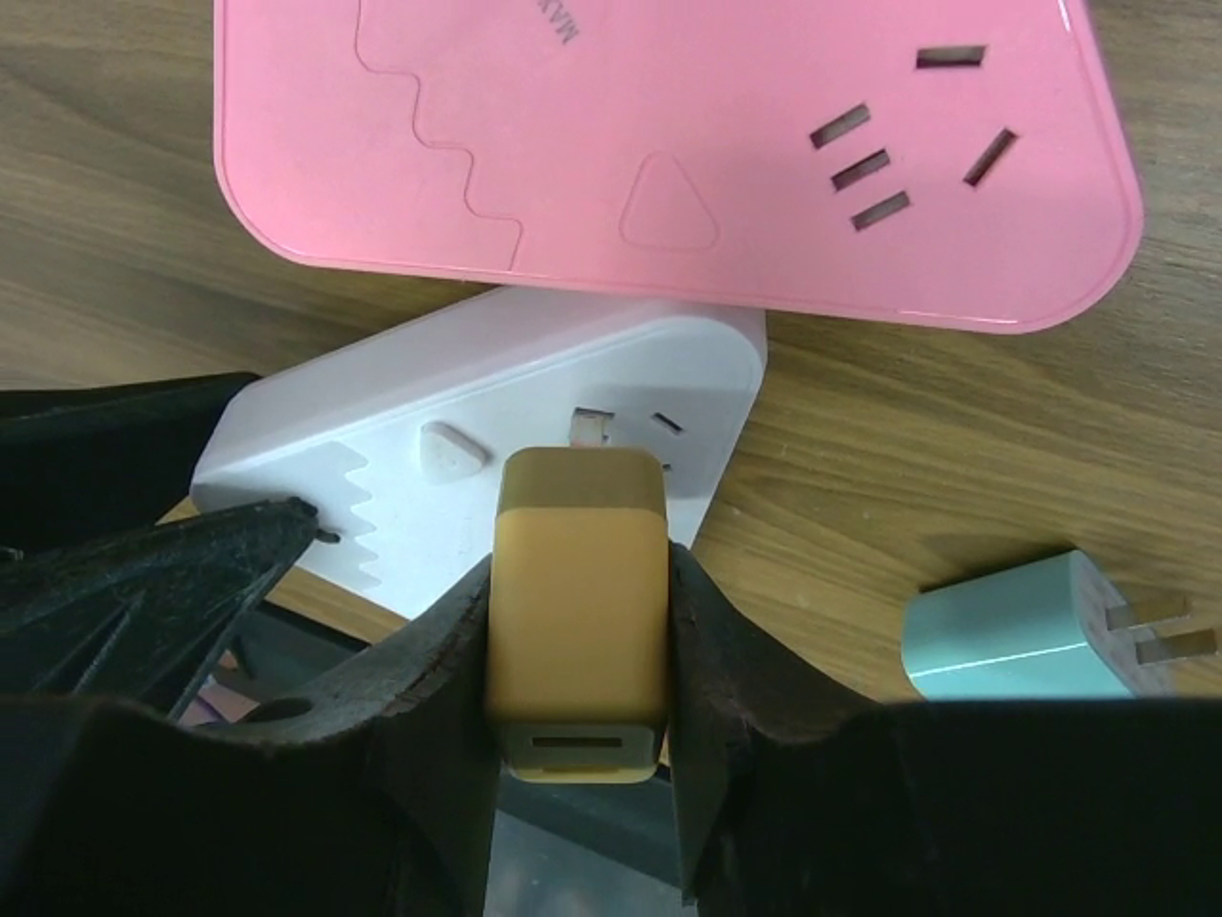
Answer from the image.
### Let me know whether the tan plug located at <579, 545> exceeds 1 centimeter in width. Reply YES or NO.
YES

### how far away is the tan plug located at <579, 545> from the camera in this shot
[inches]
4.5 inches

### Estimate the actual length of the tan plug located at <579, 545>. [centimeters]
5.2 centimeters

